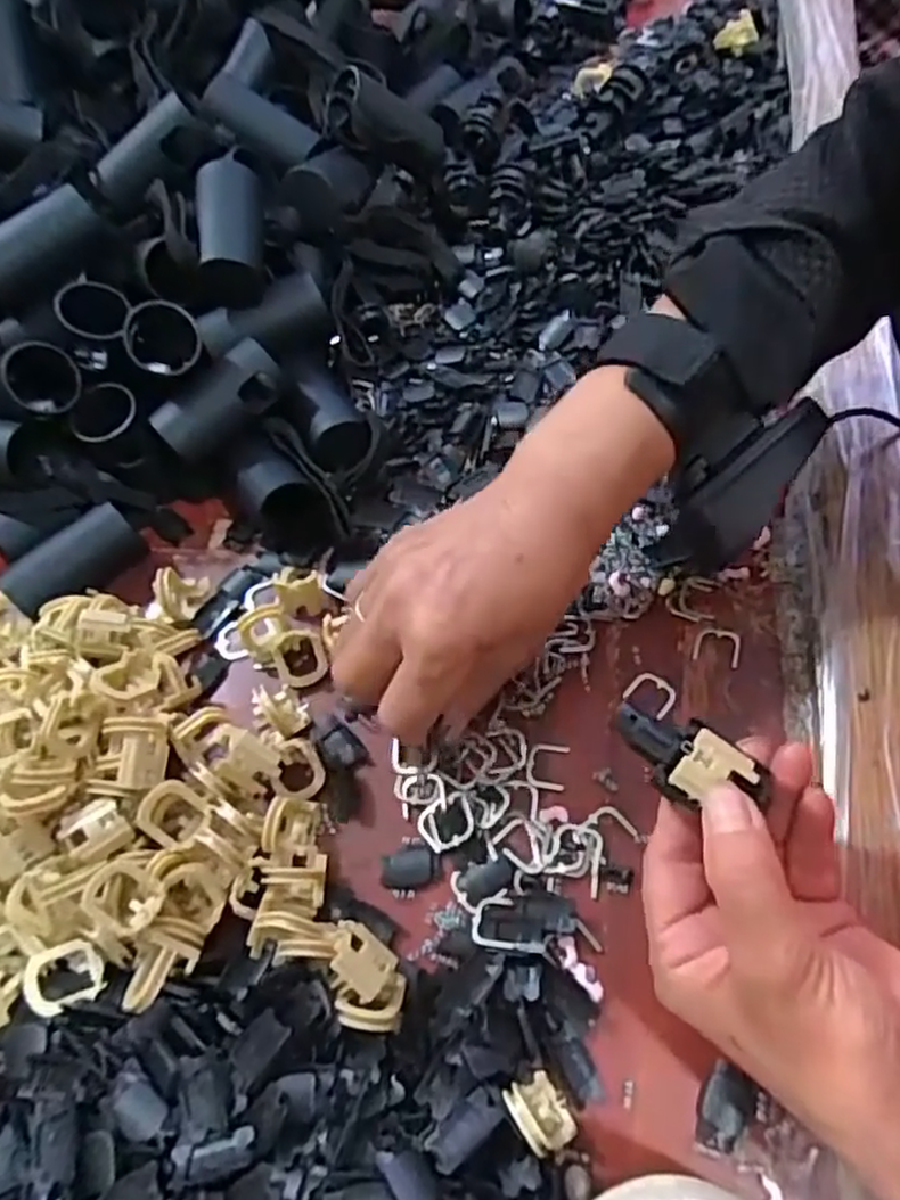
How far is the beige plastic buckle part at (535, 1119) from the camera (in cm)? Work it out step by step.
Endpoints: (513, 1081), (556, 1155)
Actual span ≈ 2.7 cm
Apparent span = √((556 - 513)² + (1155 - 1081)²) = 86 px
Focal length ≈ 790 px
Depth = focal length × actual span / apparent span = 790 × 2.7 / 86 = 24.8 cm
